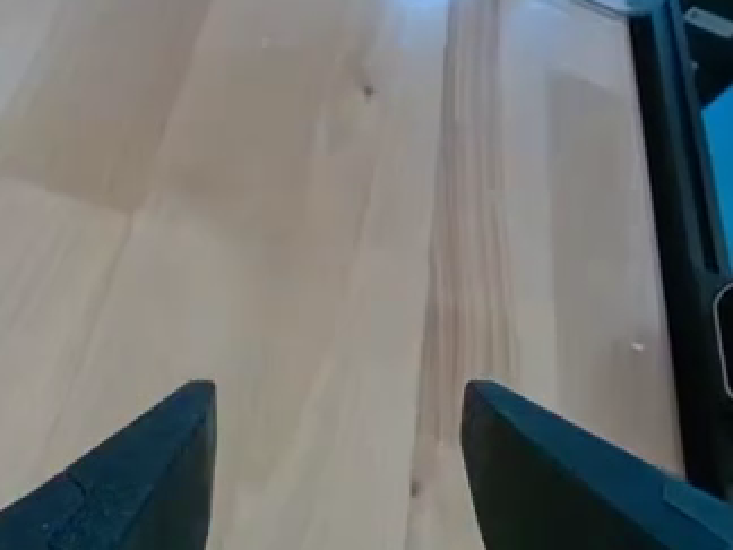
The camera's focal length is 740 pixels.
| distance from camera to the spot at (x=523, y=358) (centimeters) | 24.5 |
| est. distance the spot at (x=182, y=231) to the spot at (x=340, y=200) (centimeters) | 5.7 |
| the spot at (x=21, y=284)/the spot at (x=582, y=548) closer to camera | spot at (x=582, y=548) |
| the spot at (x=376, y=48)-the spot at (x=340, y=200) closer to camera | spot at (x=340, y=200) |
